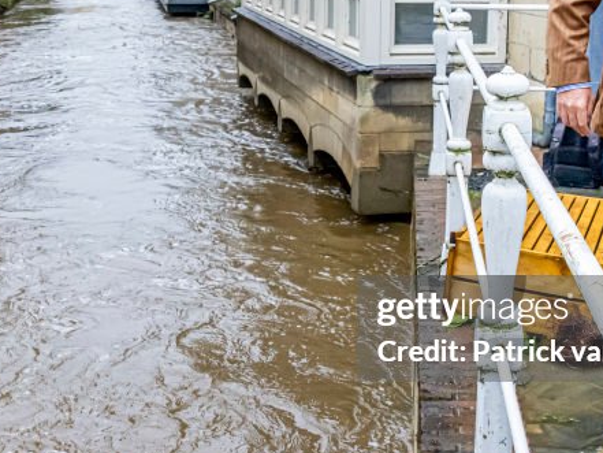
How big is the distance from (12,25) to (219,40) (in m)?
6.14

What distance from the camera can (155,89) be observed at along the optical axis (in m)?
15.2

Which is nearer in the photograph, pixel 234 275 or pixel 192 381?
pixel 192 381

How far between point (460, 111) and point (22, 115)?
28.3 ft

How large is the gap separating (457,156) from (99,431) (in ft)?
6.63

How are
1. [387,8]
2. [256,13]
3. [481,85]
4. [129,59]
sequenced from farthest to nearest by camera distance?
[129,59] > [256,13] > [387,8] > [481,85]

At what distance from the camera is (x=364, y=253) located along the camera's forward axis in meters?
7.76

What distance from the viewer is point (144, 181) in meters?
9.83

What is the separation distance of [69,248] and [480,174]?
304 centimetres

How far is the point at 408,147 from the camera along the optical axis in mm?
8149

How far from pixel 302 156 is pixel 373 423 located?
567cm

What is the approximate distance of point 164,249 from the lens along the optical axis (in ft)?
25.7

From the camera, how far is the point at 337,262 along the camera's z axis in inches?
299

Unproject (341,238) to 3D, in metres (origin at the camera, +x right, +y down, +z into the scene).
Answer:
(0.27, 0.08, 8.09)

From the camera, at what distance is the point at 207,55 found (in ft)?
62.7

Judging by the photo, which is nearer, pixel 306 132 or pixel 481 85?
pixel 481 85

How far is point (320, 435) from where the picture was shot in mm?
5160

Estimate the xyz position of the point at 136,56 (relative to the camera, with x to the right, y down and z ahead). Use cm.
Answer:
(-276, -282, 1909)

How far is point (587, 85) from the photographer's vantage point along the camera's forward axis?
3298 millimetres

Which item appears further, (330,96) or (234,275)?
(330,96)

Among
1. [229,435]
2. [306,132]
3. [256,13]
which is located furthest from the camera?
[256,13]

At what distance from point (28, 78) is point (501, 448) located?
14.5 metres

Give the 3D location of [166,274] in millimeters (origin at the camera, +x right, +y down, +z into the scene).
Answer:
(-855, 301, 7296)
